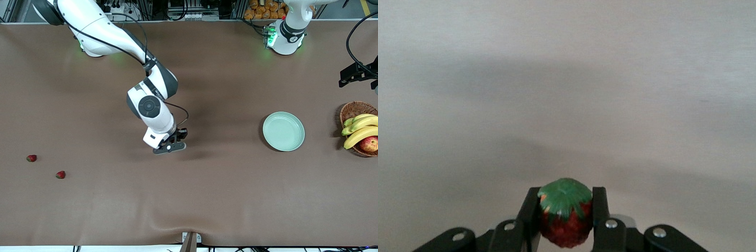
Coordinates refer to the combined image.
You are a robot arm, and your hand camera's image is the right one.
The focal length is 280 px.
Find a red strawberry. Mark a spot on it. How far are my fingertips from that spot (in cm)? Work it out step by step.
Where the fingertips would meet: pixel (567, 202), depth ≈ 16.4 cm
Red strawberry: pixel (565, 217), depth ≈ 13.3 cm
Ahead = object depth - fingertip depth = 13.3 - 16.4 = -3.1 cm
Right of the fingertips ≈ 0.1 cm
Down from the fingertips ≈ -0.4 cm
Distance = √(ahead² + right² + down²) = √((-3.1)² + 0.1² + (-0.4)²) = 3.1 cm
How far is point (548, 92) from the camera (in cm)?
22.9
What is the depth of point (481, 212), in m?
0.248
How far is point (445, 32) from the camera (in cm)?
23.5
